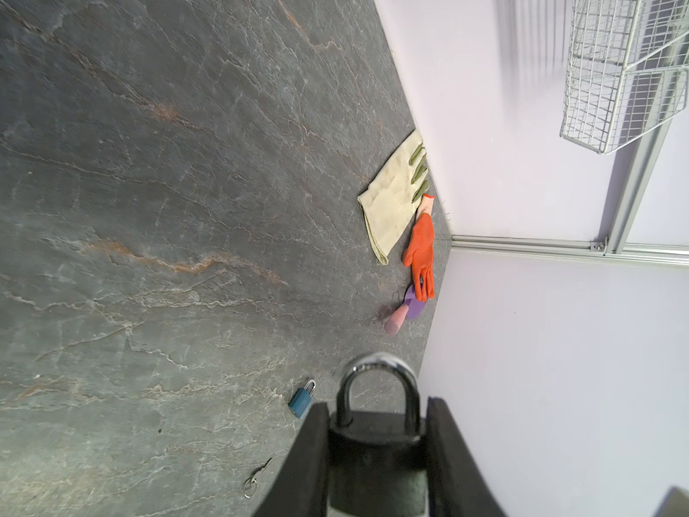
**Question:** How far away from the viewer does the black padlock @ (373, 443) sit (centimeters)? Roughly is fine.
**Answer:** 8

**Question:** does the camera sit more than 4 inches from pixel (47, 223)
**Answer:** Yes.

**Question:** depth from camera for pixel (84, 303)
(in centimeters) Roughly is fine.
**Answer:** 21

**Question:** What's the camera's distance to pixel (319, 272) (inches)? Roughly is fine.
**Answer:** 15

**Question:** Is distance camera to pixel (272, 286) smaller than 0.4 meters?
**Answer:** Yes.

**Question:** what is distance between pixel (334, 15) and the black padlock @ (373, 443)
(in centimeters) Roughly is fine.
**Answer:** 44

